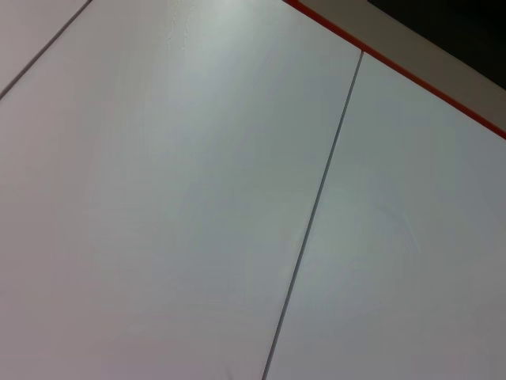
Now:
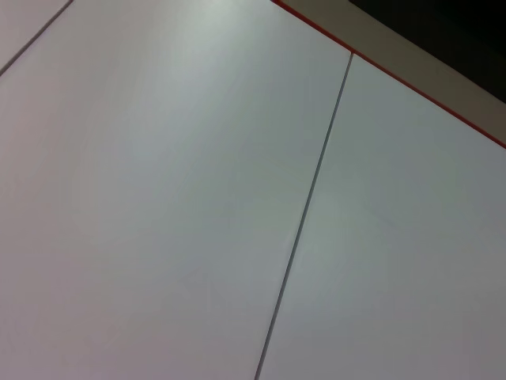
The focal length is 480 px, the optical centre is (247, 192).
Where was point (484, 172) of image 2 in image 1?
[494, 171]
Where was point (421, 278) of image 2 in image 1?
[429, 278]
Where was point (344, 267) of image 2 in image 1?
[351, 267]
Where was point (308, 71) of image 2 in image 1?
[318, 70]
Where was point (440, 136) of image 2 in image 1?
[451, 135]
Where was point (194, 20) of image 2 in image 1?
[204, 20]
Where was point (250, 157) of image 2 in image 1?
[258, 157]
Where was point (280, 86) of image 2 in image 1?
[289, 86]
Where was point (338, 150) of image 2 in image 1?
[347, 150]
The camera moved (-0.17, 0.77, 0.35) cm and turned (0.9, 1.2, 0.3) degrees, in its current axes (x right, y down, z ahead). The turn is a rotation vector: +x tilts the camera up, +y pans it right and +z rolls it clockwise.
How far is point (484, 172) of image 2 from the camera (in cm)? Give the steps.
In image 1: (494, 171)
Lens distortion: small
Corrected for the turn = (494, 171) rotated by (-0.9, -1.2, -0.3) degrees = (481, 177)
Parallax in y = 177 - 172 = 5 px, too small to triangulate
Depth by eye: about 67.7 cm
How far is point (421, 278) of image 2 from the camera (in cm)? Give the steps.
In image 1: (429, 278)
Lens distortion: small
Corrected for the turn = (429, 278) rotated by (-0.9, -1.2, -0.3) degrees = (419, 284)
Parallax in y = 284 - 278 = 6 px, too small to triangulate
Depth by eye: about 53.6 cm
